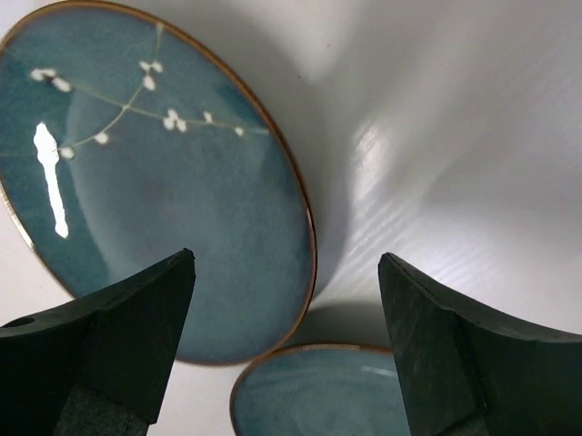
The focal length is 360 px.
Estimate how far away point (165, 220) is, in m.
0.218
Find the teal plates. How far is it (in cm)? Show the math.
Location: (287, 263)
Edges: (25, 18), (276, 346)
Size in the image = √((276 − 25)² + (346 − 18)²) = 413 px
Real size ≈ 20.6 cm
Distance = focal length × real size ÷ size in the image = 360 × 20.6 ÷ 413 = 18.0 cm
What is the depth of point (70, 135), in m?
0.209
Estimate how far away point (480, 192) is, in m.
0.156
